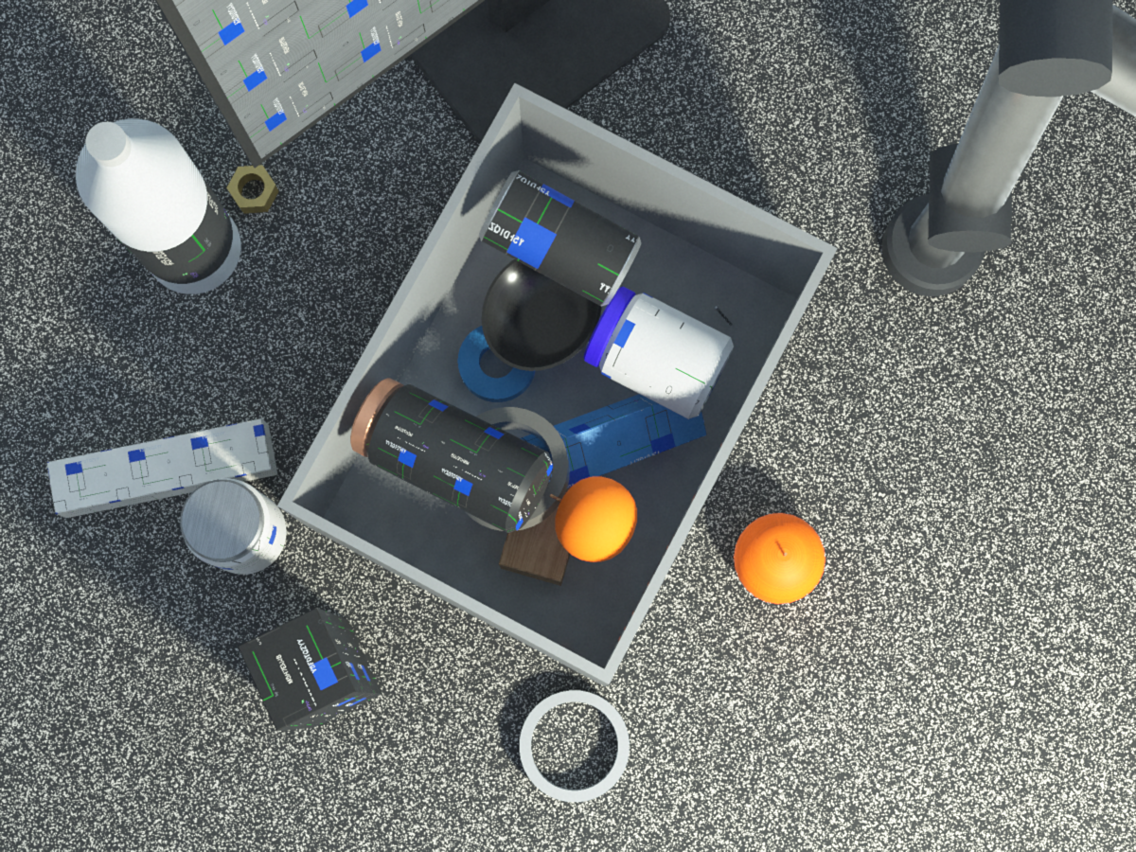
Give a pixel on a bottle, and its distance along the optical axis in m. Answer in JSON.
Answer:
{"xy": [157, 204], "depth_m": 1.389}

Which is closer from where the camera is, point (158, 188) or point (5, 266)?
point (158, 188)

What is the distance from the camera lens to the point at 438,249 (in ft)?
4.858

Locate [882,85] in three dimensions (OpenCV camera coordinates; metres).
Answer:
(0.293, -0.316, 1.658)

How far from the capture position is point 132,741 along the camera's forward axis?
5.135 feet

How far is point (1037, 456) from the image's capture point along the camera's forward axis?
160.4 cm

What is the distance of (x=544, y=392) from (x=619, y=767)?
13.34 inches

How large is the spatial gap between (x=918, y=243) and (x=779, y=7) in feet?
0.909

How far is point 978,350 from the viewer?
63.73 inches

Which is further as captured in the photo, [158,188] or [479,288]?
[479,288]

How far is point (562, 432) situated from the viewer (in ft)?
5.001

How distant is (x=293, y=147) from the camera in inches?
64.91

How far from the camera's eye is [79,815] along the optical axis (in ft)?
5.102

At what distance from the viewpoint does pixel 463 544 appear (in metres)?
1.589

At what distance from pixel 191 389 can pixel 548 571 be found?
1.212ft

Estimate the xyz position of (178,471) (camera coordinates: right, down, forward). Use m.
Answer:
(-0.341, 0.040, 1.564)

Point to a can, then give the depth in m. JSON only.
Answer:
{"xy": [559, 238], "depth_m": 1.450}

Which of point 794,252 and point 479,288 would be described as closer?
point 794,252

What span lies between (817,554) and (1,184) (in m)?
0.816
